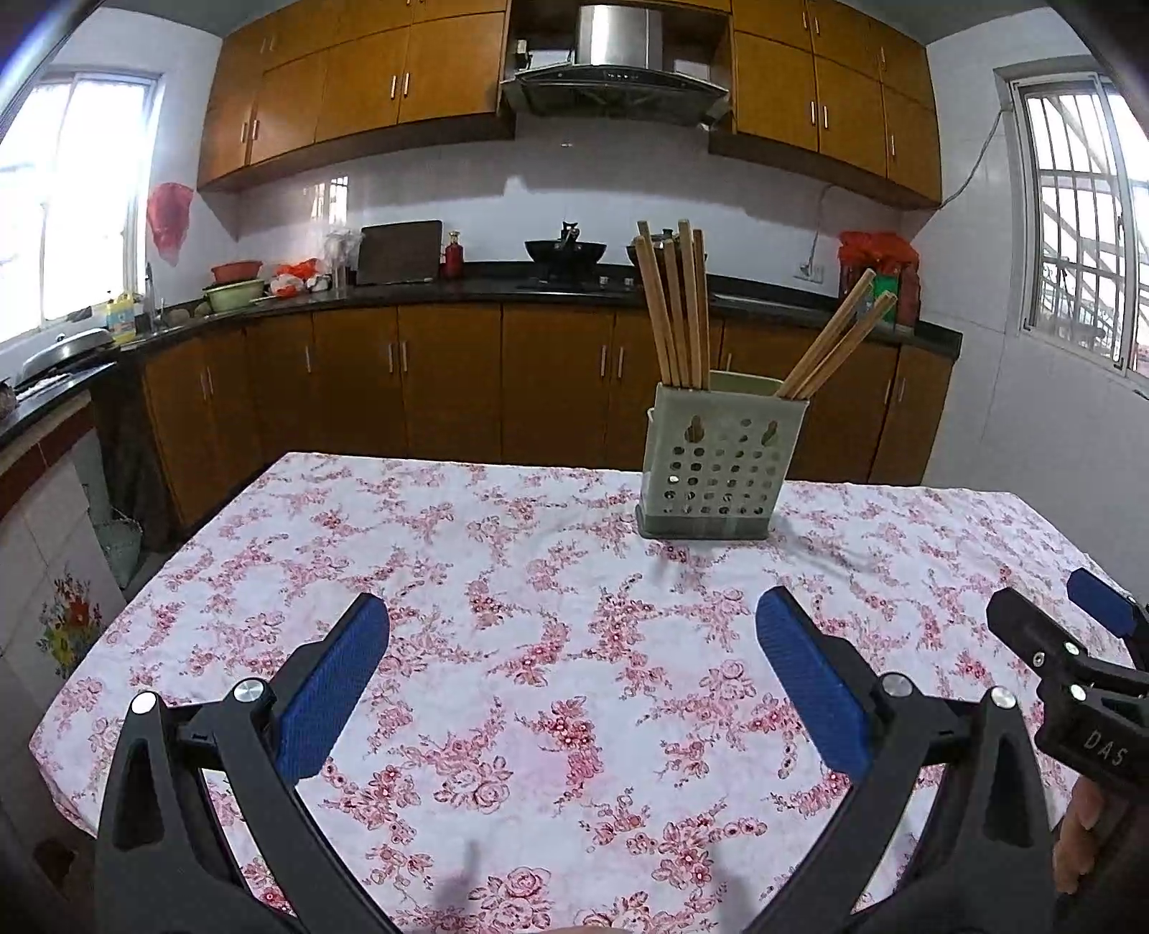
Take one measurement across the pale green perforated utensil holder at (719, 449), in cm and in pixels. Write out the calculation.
Physical span: about 15.1 cm
Edges: (712, 539), (732, 373)
Apparent span = sqrt((732 - 712)^2 + (539 - 373)^2) = 167 px
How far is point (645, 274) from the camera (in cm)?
26.1
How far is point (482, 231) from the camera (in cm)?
176.1
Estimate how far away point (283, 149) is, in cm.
123.5
